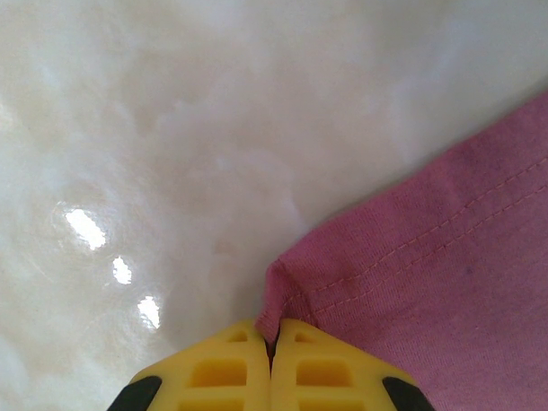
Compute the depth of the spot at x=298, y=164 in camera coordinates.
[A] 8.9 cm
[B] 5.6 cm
[A]
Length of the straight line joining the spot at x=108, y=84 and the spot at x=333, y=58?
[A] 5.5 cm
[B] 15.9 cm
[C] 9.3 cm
[A]
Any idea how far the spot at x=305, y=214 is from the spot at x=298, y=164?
1.3 cm
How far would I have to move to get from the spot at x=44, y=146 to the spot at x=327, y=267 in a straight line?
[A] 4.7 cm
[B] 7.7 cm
[B]
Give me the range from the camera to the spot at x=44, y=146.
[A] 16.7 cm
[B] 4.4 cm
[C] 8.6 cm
[C]
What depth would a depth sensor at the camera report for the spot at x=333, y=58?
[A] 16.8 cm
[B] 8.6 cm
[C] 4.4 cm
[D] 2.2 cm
[B]
